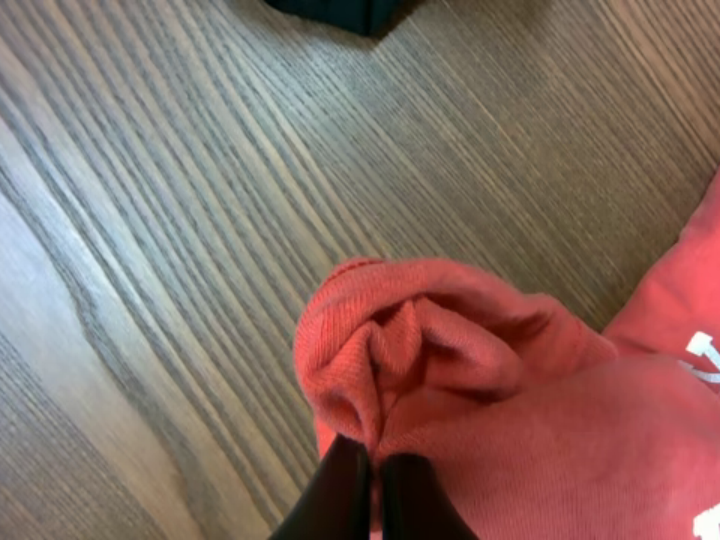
- Tell me the distance between the camera and point x=68, y=432. Measure in centimetres. Tell me briefly.
- 21.0 cm, roughly.
- Is point x=695, y=287 set back farther from the camera than point x=362, y=419? Answer yes or no.
- Yes.
- distance camera point x=435, y=125
Measure in centimetres. Answer in a sentence.
- It's about 19.0 cm away.
- Quick sanity check: point x=546, y=57 more than 44 cm out from the camera? Answer yes or no.
- No.
- Can you tell how far point x=396, y=246 is from the camera in centimetres? Tell me briefly.
- Roughly 19.4 cm.
